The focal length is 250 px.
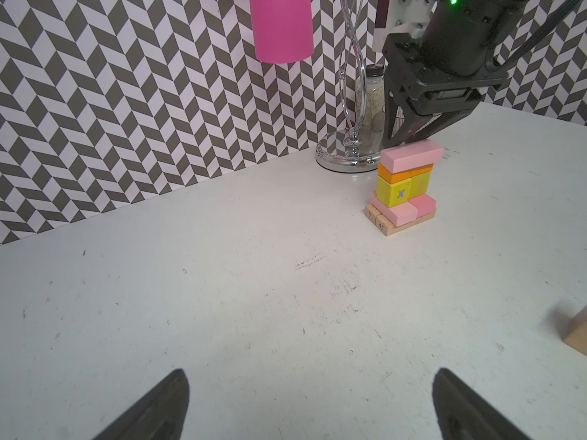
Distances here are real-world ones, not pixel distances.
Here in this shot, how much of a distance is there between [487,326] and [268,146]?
47.6 centimetres

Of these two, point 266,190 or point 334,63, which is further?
point 334,63

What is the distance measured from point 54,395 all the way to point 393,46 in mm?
418

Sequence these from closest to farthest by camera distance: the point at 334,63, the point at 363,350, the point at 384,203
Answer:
the point at 363,350 → the point at 384,203 → the point at 334,63

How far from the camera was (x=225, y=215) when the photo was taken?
39.5 centimetres

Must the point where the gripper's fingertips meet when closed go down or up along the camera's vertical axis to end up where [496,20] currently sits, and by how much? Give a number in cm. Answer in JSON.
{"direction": "up", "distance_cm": 19.3}

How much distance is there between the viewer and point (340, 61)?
540mm

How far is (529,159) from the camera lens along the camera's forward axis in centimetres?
39.9

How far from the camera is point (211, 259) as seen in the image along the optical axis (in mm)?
322

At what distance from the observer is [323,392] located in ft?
0.607

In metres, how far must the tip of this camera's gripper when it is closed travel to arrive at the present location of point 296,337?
0.141

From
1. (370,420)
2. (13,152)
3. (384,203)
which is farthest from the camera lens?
(13,152)

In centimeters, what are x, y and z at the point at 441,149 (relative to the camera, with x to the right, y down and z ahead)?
(17.0, -7.6, 28.2)

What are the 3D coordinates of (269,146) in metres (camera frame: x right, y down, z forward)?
(-0.048, -0.146, 0.555)

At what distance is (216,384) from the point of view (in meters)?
0.202

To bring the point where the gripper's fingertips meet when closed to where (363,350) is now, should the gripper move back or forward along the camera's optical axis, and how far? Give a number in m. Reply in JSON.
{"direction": "forward", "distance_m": 0.116}

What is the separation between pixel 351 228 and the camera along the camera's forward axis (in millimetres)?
330

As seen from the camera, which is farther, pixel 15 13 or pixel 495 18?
pixel 15 13

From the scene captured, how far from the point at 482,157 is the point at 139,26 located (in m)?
0.572

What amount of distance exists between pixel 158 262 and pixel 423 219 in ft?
1.153

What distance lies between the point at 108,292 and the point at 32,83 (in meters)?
0.295

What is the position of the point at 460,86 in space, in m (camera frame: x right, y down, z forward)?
(0.146, -0.108, 0.217)

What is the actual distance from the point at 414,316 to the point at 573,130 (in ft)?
1.778

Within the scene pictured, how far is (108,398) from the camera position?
20.7 cm

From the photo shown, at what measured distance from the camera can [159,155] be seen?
47.4 centimetres

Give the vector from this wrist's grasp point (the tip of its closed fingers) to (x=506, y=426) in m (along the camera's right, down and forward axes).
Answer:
(0.049, -0.010, -0.034)
